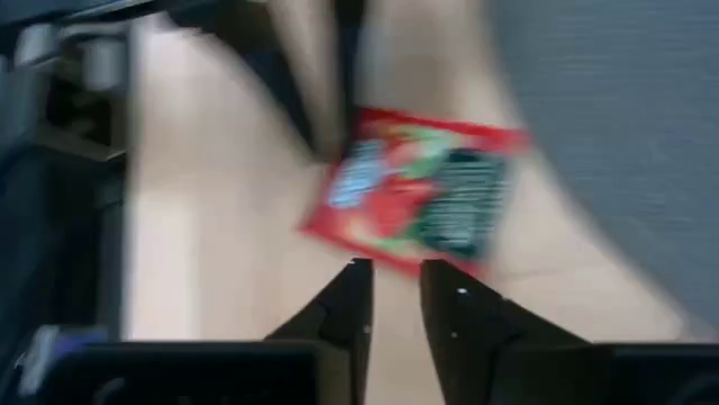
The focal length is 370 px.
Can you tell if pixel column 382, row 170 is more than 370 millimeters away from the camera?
No.
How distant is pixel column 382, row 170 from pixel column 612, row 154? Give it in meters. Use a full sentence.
The segment joining pixel column 612, row 154 and pixel column 382, row 170 has a length of 0.089 meters.
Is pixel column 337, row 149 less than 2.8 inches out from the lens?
No.
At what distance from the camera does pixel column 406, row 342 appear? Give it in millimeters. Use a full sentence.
The z-distance from the camera to pixel column 406, row 342 is 143 millimeters.
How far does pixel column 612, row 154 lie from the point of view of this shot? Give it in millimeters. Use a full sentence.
In camera coordinates, pixel column 612, row 154 has a depth of 133 millimeters.
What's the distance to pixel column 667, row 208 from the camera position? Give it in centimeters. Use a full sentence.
From the lens, pixel column 667, row 208 is about 12.3 centimeters away.
